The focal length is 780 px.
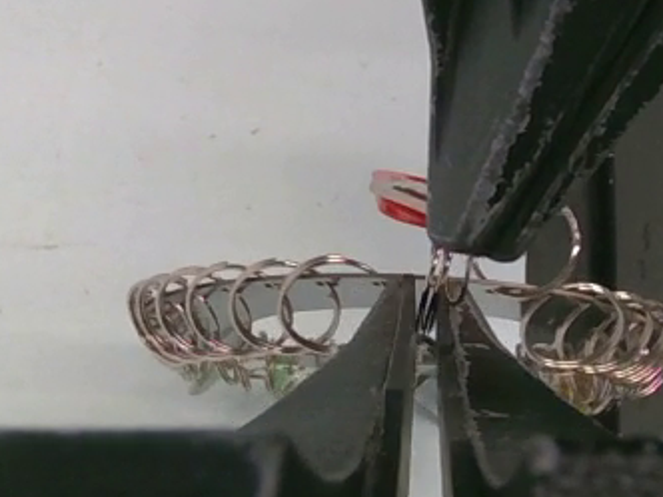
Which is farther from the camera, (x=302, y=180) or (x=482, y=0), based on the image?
(x=302, y=180)

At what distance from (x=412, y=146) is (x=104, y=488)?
35.6 centimetres

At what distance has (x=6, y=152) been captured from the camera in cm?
38.9

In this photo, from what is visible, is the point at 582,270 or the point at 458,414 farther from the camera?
the point at 582,270

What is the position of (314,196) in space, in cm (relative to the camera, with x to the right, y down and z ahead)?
(-0.7, -2.5, 37.6)

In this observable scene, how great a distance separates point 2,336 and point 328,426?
0.316 meters

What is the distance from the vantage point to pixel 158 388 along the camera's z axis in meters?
0.355

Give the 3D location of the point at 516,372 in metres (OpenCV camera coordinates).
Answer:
(0.024, 0.016, 0.098)

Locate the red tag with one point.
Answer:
[400,194]

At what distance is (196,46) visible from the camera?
40.2 centimetres

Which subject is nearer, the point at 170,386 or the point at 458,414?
the point at 458,414

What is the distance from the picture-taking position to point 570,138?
0.097 metres

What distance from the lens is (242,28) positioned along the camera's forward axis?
1.323ft

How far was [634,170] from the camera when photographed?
366 mm

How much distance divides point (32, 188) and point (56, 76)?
0.059m

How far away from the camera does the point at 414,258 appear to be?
365 mm

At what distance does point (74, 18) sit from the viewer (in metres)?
0.410

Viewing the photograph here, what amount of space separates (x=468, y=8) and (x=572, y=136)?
0.027m
